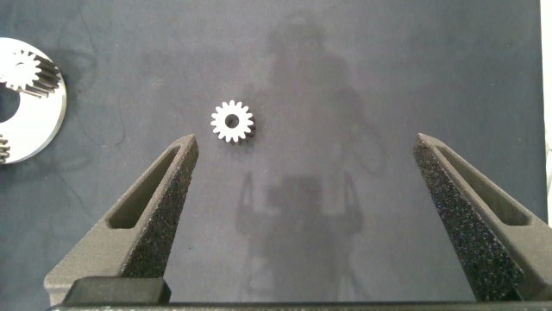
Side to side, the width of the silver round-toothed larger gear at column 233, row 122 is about 1.5 in.
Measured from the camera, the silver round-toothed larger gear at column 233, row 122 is 11.6 in away.
